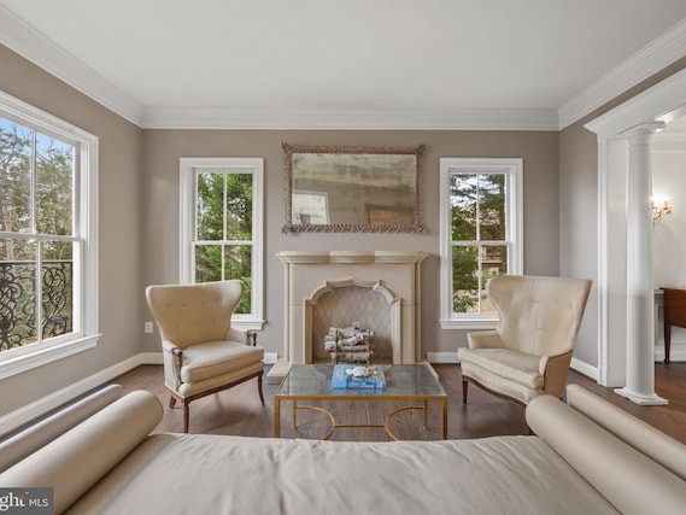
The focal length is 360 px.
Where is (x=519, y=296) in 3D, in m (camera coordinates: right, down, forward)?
(1.48, 0.32, 2.95)

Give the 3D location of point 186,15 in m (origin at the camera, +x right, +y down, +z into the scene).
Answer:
(-1.03, -1.60, 2.41)

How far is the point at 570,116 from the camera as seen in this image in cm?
365

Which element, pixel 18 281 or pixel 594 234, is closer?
pixel 18 281

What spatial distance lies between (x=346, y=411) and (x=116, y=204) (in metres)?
2.95

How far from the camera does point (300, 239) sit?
3.93 metres

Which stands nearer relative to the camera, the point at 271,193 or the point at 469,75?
the point at 469,75

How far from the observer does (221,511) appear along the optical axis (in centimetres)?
89

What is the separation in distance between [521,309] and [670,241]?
101 inches

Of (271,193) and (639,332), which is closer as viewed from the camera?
(639,332)

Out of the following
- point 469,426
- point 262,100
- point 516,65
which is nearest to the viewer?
point 469,426

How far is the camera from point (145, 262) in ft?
13.1

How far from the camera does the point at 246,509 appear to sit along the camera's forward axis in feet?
2.95

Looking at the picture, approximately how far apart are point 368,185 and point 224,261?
5.89 ft

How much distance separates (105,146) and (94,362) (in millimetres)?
1996

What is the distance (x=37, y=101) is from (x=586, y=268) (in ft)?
16.1

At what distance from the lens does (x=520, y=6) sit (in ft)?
7.37

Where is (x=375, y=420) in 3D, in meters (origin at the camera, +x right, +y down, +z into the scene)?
(0.24, 1.17, 2.56)

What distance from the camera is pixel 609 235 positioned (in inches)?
125

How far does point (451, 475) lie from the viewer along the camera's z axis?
103 centimetres

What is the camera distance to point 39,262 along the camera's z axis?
285 centimetres

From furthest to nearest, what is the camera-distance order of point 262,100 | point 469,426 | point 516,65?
point 262,100
point 516,65
point 469,426

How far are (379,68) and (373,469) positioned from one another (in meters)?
2.96
